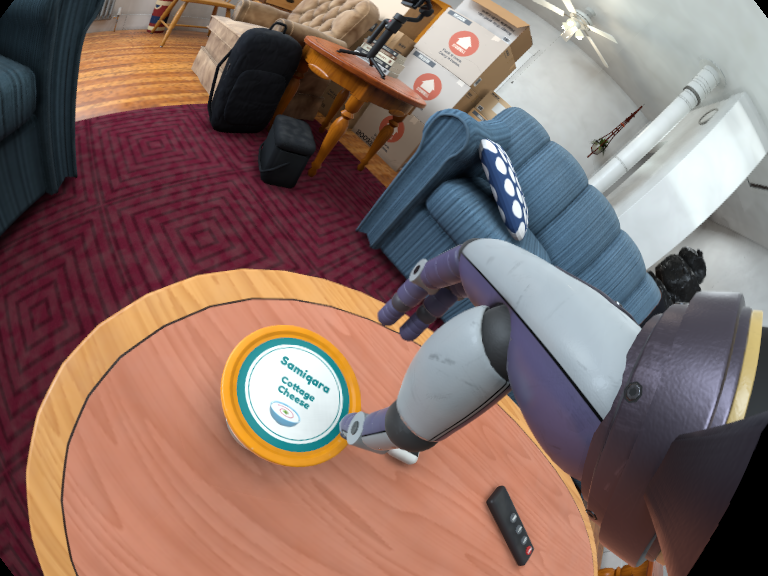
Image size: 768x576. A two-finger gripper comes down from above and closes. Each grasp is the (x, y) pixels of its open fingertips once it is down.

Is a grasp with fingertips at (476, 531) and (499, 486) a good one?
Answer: No

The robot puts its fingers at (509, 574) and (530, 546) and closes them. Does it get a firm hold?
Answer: No

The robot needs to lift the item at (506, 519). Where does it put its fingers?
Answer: [[498, 548], [515, 503]]

